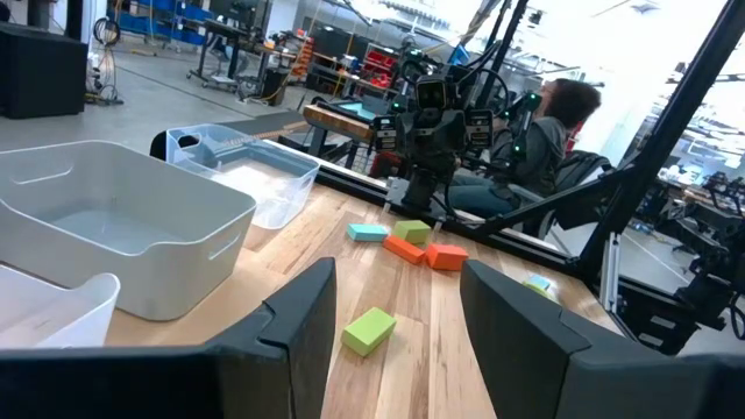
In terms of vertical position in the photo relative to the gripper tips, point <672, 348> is further down.
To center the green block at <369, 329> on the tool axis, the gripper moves 2 centimetres left and 17 centimetres down.
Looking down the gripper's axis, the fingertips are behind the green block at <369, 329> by 20 centimetres.
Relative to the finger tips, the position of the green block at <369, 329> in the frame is lower.
